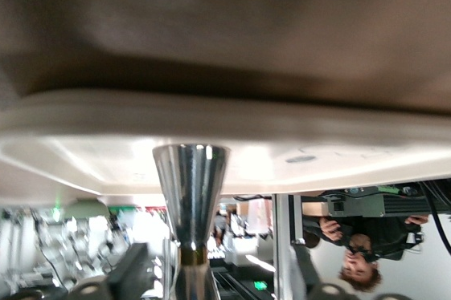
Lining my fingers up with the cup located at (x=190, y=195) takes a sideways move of 1 cm left.
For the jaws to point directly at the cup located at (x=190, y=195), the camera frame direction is up.
